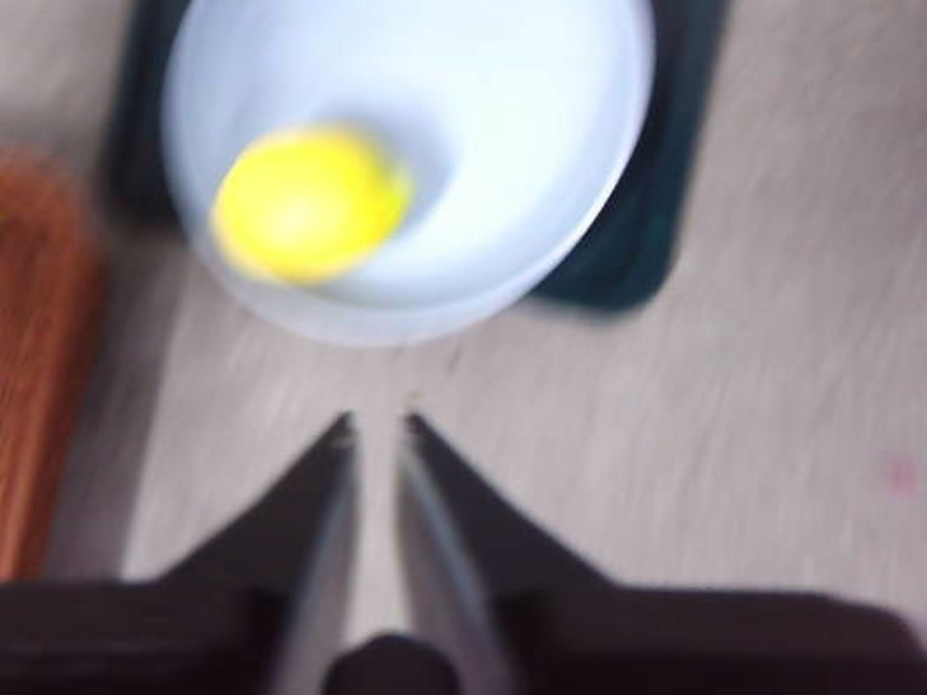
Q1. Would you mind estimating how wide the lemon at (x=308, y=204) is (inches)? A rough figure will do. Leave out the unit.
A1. 3

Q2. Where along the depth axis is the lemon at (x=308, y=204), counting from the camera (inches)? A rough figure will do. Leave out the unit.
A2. 11

